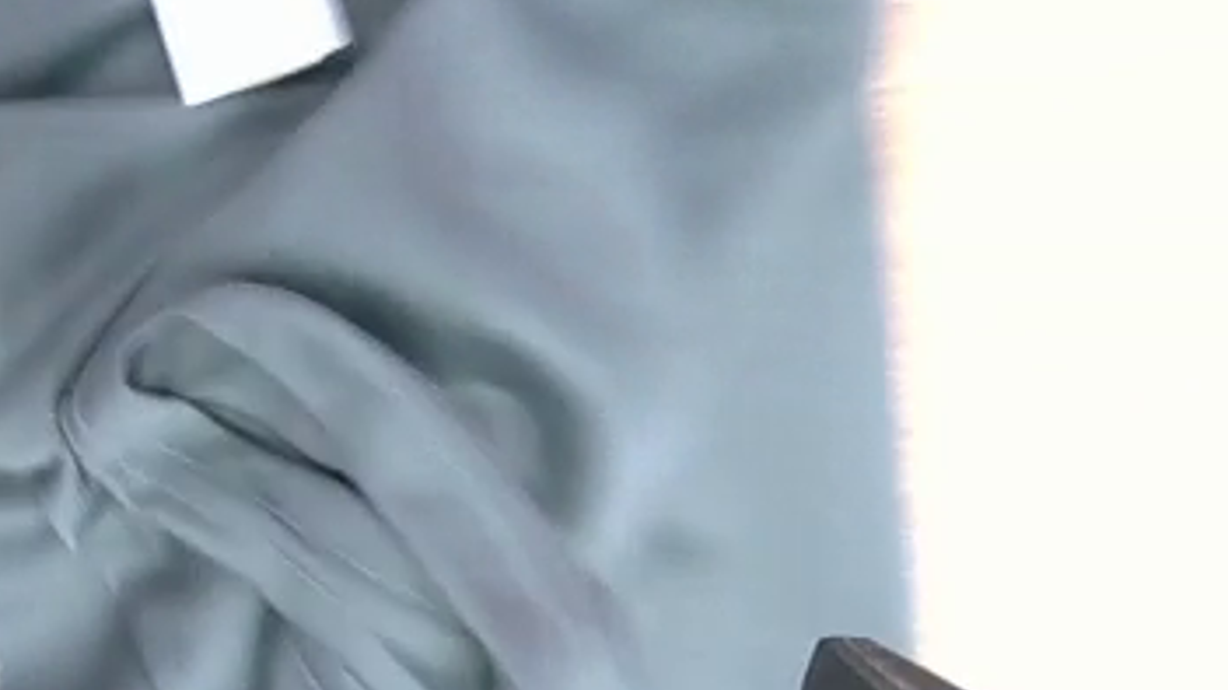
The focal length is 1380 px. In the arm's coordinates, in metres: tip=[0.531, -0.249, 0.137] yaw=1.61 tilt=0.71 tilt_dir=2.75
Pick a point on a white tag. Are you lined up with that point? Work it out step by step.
White tag: pixel (246, 5)
Where the gripper would land if lowered straight down: (195, 420)
Gap right in the picture ≈ 0.013 m
Gap up in the picture ≈ 0.077 m
Picture right, in the arm's axes = (cos(yaw), sin(yaw)) = (cos(1.61), sin(1.61)) = (-0.039, 0.999)
Picture up, in the arm's axes = (-sin(yaw), cos(yaw)) = (-0.999, -0.039)
Move = gap right · picture right + gap up · picture up = 0.013 · (-0.039, 0.999) + 0.077 · (-0.999, -0.039) = (-0.077, 0.010) m
Target = tip + move = (0.531, -0.249) + (-0.077, 0.010) = (0.454, -0.239) m
Distance to move = √((-0.077)² + 0.010²) = 0.078 m
Lined up (within 0.02 m)? 0.078 ≥ 0.02, so no
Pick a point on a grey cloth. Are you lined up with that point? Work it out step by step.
Grey cloth: pixel (379, 432)
Where the gripper would land if lowered straight down: (195, 420)
Gap right in the picture ≈ 0.037 m
Gap up in the picture ≈ -0.004 m
Picture right, in the arm's axes = (cos(yaw), sin(yaw)) = (cos(1.61), sin(1.61)) = (-0.039, 0.999)
Picture up, in the arm's axes = (-sin(yaw), cos(yaw)) = (-0.999, -0.039)
Move = gap right · picture right + gap up · picture up = 0.037 · (-0.039, 0.999) + (-0.004) · (-0.999, -0.039) = (0.003, 0.037) m
Target = tip + move = (0.531, -0.249) + (0.003, 0.037) = (0.534, -0.212) m
Distance to move = √(0.003² + 0.037²) = 0.037 m
Lined up (within 0.02 m)? 0.037 ≥ 0.02, so no
